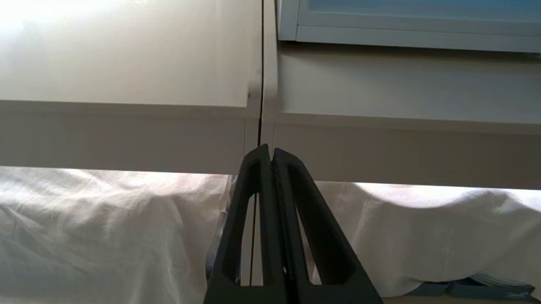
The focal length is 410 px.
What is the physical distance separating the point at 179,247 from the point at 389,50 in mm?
466

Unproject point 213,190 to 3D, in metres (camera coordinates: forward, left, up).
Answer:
(0.740, 0.103, -0.070)

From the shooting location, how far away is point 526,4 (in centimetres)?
56.3

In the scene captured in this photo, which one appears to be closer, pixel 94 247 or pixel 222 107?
pixel 222 107

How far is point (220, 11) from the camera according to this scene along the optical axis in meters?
0.637

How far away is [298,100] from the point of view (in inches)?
18.14

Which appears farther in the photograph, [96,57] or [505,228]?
[505,228]

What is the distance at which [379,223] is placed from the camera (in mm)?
730

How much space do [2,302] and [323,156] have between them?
0.693 metres

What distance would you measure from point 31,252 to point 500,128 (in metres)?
0.768

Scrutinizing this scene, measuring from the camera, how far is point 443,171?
49.7 centimetres

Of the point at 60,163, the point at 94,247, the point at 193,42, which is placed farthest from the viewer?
the point at 94,247

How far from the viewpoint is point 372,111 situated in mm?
452

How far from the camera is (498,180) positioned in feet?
1.668

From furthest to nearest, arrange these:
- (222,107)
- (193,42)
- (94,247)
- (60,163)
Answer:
(94,247), (193,42), (60,163), (222,107)

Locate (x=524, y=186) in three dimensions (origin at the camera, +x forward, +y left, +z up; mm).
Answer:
(516, -299, -42)

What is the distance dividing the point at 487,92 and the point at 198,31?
1.201ft

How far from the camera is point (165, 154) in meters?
0.478

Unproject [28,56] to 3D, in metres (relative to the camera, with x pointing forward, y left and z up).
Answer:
(0.500, 0.300, 0.120)

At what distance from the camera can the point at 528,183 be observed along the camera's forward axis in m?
0.513

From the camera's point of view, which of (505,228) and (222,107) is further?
(505,228)

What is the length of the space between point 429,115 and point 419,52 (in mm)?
143

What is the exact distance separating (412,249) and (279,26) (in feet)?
1.523
